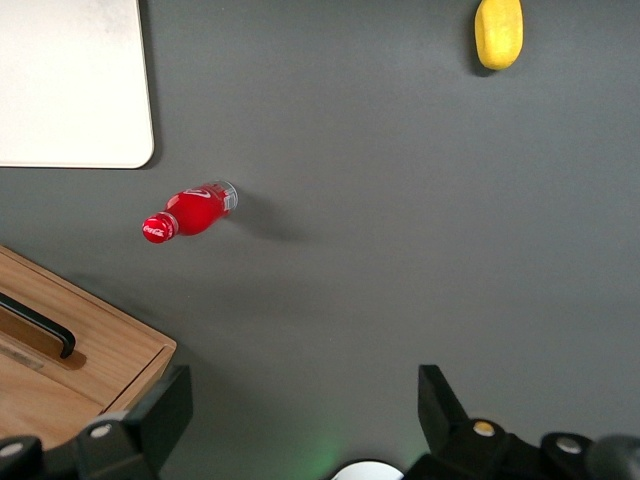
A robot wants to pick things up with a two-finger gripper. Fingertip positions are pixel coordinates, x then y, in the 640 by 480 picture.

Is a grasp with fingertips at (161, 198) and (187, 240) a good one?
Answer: Yes

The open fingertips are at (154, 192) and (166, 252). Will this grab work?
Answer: Yes

